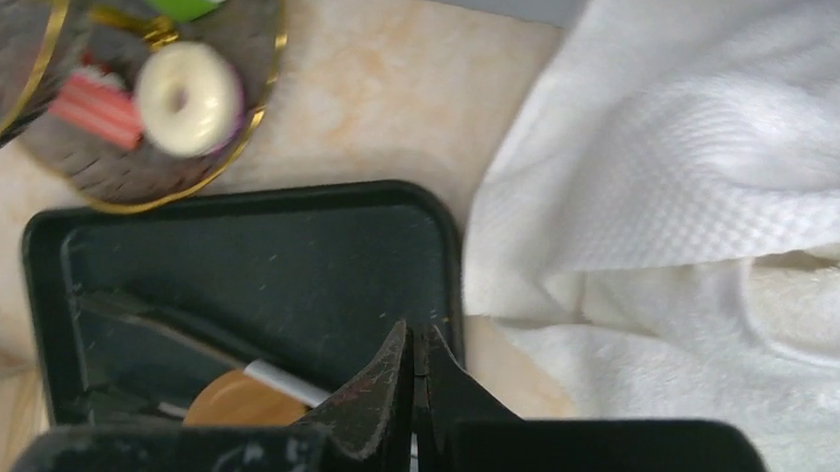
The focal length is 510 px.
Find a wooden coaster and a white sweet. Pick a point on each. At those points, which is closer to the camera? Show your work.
Wooden coaster: at (236, 401), depth ≈ 33.8 cm
White sweet: at (188, 90), depth ≈ 30.2 cm
Depths: 30.2 < 33.8
Closer: white sweet
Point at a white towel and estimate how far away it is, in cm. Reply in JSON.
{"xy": [697, 244], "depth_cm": 15.5}
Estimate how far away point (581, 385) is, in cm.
24.0
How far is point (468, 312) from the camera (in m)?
0.289
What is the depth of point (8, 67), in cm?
23.4
